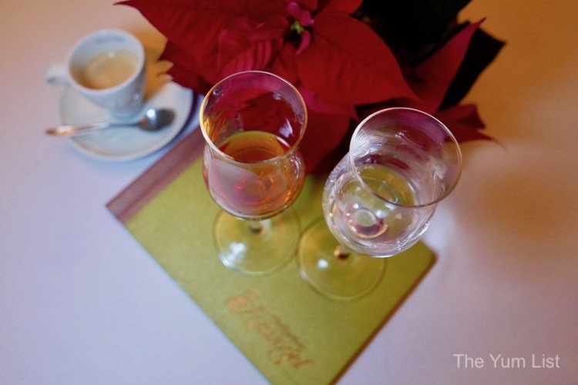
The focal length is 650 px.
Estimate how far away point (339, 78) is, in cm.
42.6
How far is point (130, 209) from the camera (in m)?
0.49
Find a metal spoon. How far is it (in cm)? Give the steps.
Pixel: (143, 124)
Endpoints: (46, 133), (174, 115)
Apparent size = √((174 − 46)² + (133 − 115)²) = 129 px
True size ≈ 10.4 cm
Depth = focal length × true size ÷ apparent size = 650 × 10.4 ÷ 129 = 52.4 cm
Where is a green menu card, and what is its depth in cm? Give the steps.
Pixel: (267, 300)
Endpoints: (121, 192), (364, 344)
Apparent size = √((364 − 121)² + (344 − 192)²) = 287 px
True size ≈ 21.2 cm
Depth = focal length × true size ÷ apparent size = 650 × 21.2 ÷ 287 = 48.0 cm
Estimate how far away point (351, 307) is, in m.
0.47
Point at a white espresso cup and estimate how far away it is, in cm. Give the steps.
Pixel: (105, 71)
Endpoints: (51, 65), (145, 82)
Apparent size = √((145 − 51)² + (82 − 65)²) = 96 px
True size ≈ 7.6 cm
Depth = focal length × true size ÷ apparent size = 650 × 7.6 ÷ 96 = 51.5 cm
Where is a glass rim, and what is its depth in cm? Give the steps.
Pixel: (440, 125)
Endpoints: (351, 139), (460, 175)
Apparent size = √((460 − 351)² + (175 − 139)²) = 115 px
True size ≈ 7.1 cm
Depth = focal length × true size ÷ apparent size = 650 × 7.1 ÷ 115 = 40.1 cm
